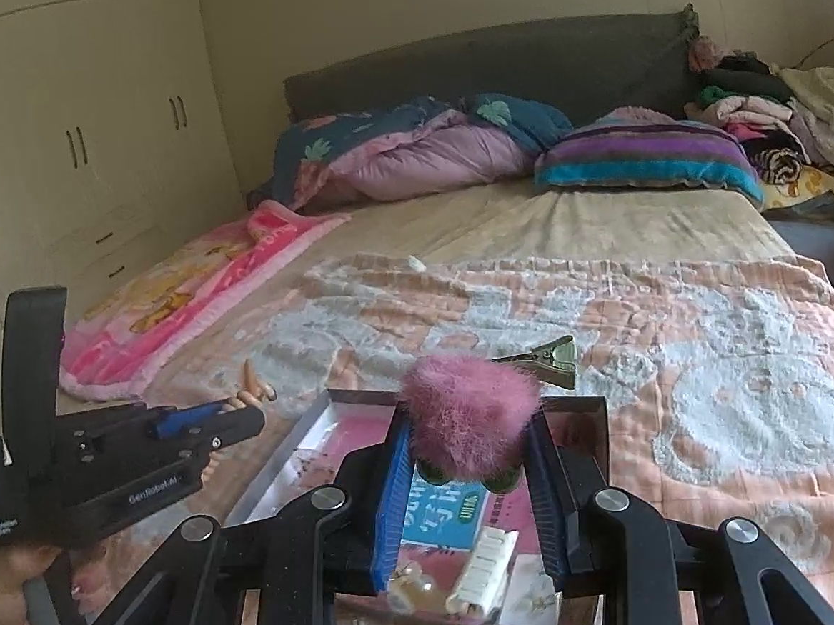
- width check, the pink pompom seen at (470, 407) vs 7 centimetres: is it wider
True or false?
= false
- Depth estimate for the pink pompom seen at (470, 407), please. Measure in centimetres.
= 11.4
